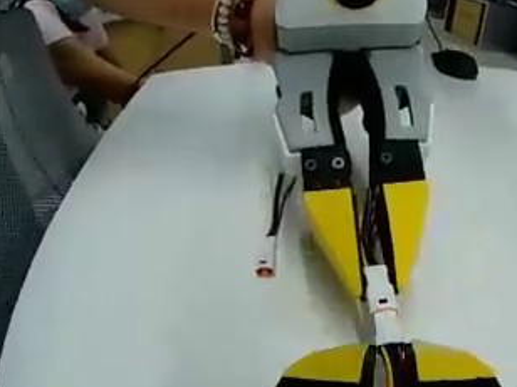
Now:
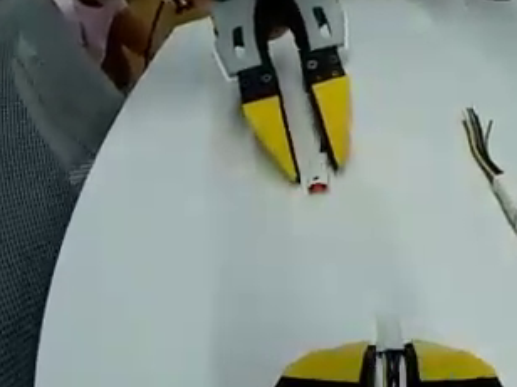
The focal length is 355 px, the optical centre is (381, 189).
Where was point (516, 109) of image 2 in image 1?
[480, 202]
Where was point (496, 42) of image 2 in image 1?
[466, 127]
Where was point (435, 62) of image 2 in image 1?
hidden
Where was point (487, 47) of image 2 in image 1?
[457, 133]
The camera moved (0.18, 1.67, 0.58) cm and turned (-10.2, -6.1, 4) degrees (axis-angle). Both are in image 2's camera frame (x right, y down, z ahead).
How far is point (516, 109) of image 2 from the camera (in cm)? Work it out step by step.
In image 1: (480, 202)
Lens distortion: too large to triangulate
Depth by eye ≈ 24.1 cm
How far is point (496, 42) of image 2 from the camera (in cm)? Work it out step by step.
In image 1: (466, 127)
Lens distortion: too large to triangulate
Depth by eye ≈ 33.7 cm
